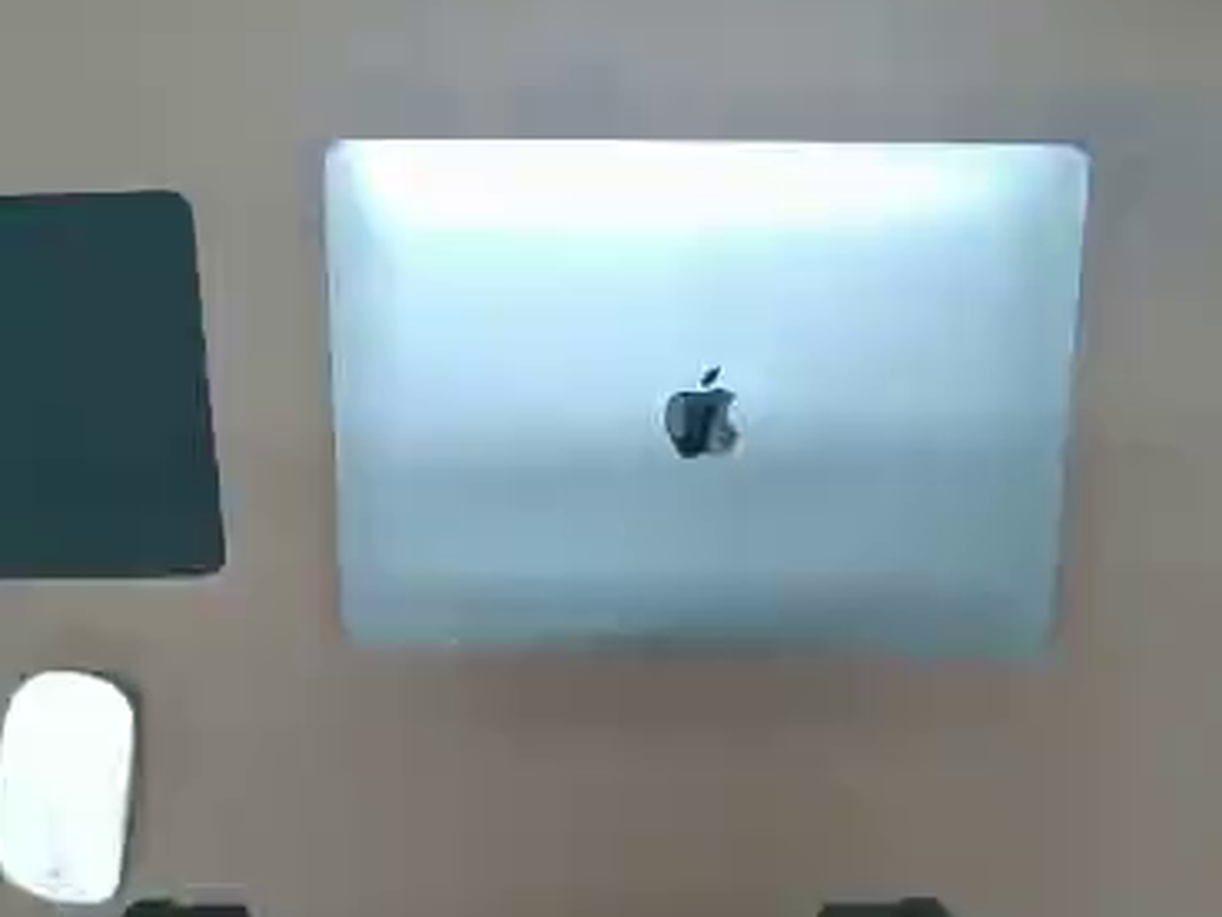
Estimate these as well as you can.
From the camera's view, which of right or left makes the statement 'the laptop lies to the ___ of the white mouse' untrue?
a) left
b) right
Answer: a
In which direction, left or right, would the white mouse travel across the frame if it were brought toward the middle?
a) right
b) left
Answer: a
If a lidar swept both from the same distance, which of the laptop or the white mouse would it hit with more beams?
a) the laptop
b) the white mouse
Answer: a
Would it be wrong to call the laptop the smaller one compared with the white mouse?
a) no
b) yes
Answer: b
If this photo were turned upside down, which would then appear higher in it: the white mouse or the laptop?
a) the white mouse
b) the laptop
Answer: a
